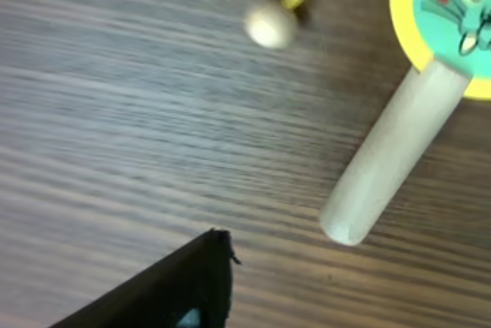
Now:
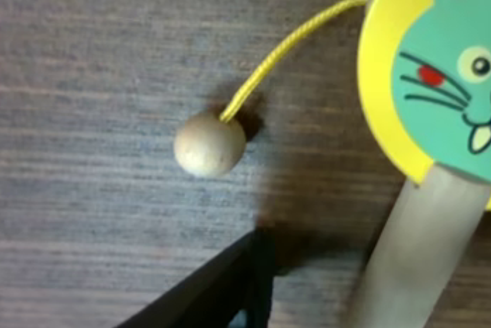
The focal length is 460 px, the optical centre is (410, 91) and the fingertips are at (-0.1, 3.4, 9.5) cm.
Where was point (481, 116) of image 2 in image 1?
[471, 28]
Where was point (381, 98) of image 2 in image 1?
[404, 5]
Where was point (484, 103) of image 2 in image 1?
[474, 20]
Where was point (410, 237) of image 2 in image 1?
[407, 107]
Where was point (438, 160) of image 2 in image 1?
[436, 55]
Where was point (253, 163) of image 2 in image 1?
[297, 45]
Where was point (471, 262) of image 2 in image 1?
[445, 142]
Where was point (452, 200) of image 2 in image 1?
[441, 83]
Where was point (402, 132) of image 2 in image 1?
[416, 31]
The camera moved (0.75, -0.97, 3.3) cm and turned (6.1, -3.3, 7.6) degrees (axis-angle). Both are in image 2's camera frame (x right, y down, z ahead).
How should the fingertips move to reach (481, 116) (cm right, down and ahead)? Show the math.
In image 1: (471, 28)
Lens distortion: small
With the camera's turn undone = (471, 28) rotated by (-6.1, 3.3, -7.6) degrees = (492, 68)
Parallax in y = 68 - 116 = -48 px
Pixels from centre = 68 - 91 = -23 px
Depth = (focal length * move down - pixels from centre * move ahead) / parallax = (460 * (-0.97) - (-23) * 3.3) / (-48) = (-446.2 - (-75.9)) / (-48) = -370.3 / (-48) = 7.7 cm
Right of the camera = (x - centre x) * depth / focal length = (481 - 410) * 7.7 / 460 = 1.2 cm
Down from the camera = (y - centre y) * depth / focal length = (116 - 91) * 7.7 / 460 = 0.4 cm
From the fingertips = (right, down, depth) - fingertips = (1.2, 0.4, 7.7) - (-0.1, 3.4, 9.5) = (1.3, -3.0, -1.8) cm
Between the fingers? no
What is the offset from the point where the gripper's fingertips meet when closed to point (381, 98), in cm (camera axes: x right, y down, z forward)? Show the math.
In image 1: (404, 5)
Lens distortion: small
With the camera's turn undone = (404, 5) rotated by (-6.1, 3.3, -7.6) degrees = (422, 55)
Parallax in y = 55 - 98 = -43 px
Pixels from centre = 55 - 91 = -36 px
Depth = (focal length * move down - pixels from centre * move ahead) / parallax = (460 * (-0.97) - (-36) * 3.3) / (-43) = (-446.2 - (-118.8)) / (-43) = -327.4 / (-43) = 7.6 cm
Right of the camera = (x - centre x) * depth / focal length = (381 - 410) * 7.6 / 460 = -0.5 cm
Down from the camera = (y - centre y) * depth / focal length = (98 - 91) * 7.6 / 460 = 0.1 cm
From the fingertips = (right, down, depth) - fingertips = (-0.5, 0.1, 7.6) - (-0.1, 3.4, 9.5) = (-0.4, -3.3, -1.9) cm
Between the fingers? no
